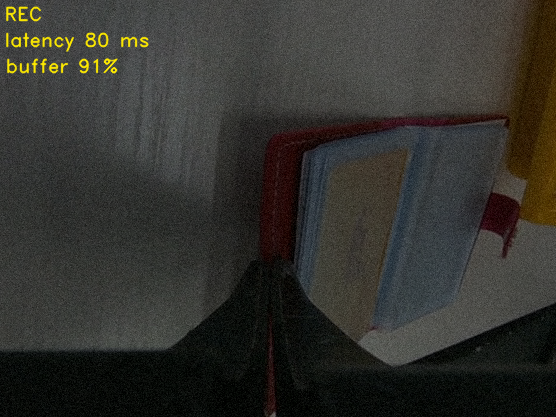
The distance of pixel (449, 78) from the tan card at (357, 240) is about 8 centimetres.
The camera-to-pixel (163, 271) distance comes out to 14 centimetres.
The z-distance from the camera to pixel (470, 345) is 32 centimetres.
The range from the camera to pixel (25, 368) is 3 centimetres.
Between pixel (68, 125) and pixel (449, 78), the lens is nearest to pixel (68, 125).
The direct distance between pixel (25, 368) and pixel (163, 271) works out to 11 centimetres.
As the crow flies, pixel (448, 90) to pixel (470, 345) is 19 centimetres.
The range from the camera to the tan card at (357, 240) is 17 centimetres.
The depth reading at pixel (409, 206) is 19 centimetres.
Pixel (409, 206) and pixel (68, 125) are 13 centimetres apart.
